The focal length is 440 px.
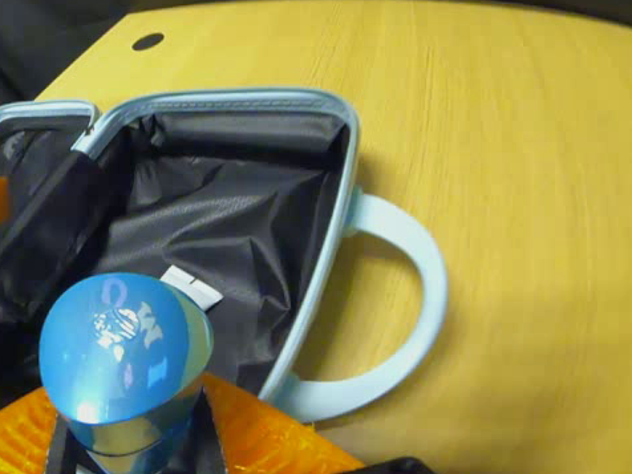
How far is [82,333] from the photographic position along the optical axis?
0.253ft

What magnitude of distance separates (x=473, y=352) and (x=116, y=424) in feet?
0.823

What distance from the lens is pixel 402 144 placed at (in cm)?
38.5

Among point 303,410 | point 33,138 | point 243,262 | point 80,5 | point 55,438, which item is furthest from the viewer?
point 80,5

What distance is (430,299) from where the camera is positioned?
262mm

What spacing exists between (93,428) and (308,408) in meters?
0.185

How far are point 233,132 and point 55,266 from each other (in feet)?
0.640

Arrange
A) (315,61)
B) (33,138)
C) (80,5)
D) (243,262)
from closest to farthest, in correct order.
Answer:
(243,262), (33,138), (315,61), (80,5)

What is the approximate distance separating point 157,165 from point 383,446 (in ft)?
1.095

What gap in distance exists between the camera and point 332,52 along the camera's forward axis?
48.5cm

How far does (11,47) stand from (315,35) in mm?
674

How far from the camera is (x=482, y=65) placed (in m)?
0.442

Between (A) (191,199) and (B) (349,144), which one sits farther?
(A) (191,199)

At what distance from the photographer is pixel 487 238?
0.318 meters

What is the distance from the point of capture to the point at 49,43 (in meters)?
0.661

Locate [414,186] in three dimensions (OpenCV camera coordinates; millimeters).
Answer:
(87, -44, 355)

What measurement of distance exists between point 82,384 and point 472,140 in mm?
389

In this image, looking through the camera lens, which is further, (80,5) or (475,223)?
(80,5)

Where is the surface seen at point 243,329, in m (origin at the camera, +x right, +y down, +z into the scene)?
(-0.048, 0.075, 0.297)

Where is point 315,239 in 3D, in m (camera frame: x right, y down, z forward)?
(0.000, 0.002, 0.327)

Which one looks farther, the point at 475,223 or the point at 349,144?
the point at 475,223

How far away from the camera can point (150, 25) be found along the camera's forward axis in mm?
595

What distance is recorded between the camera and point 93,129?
1.058ft
